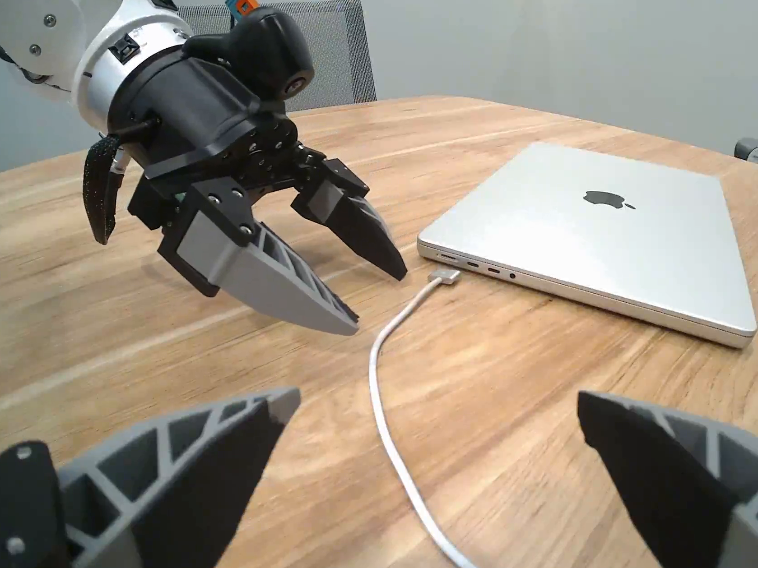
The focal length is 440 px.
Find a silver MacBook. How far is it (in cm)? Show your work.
Pixel: (628, 237)
Endpoints: (474, 189), (743, 267)
Apparent size = √((743 − 474)² + (267 − 189)²) = 280 px
True size ≈ 21.8 cm
Distance = focal length × true size ÷ apparent size = 440 × 21.8 ÷ 280 = 34.3 cm
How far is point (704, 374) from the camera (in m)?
0.223
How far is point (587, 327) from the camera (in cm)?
25.5
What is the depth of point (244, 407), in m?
0.091
